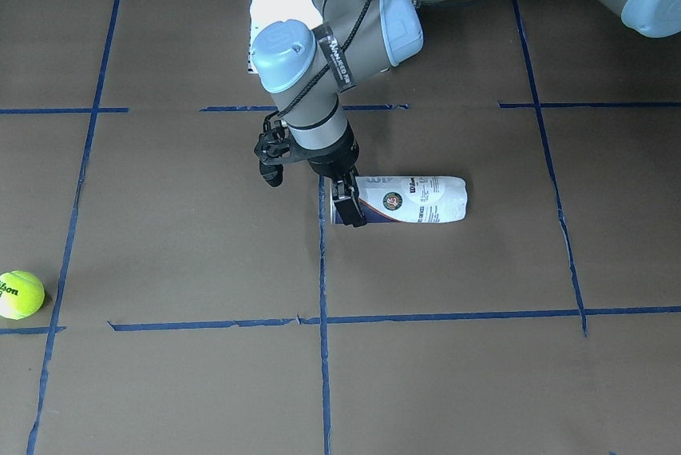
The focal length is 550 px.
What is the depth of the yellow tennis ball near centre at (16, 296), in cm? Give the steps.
Actual size: about 7.1 cm
Opposite edges: (16, 271), (16, 320)
Apparent size = 320 - 271 = 49 px
Depth = focal length * actual size / apparent size = 550 * 7.1 / 49 = 79.7 cm
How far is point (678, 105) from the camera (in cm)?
103.2
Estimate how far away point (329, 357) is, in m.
0.812
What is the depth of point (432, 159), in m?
0.961
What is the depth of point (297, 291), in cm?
84.9
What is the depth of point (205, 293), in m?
0.842
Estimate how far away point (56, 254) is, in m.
0.853
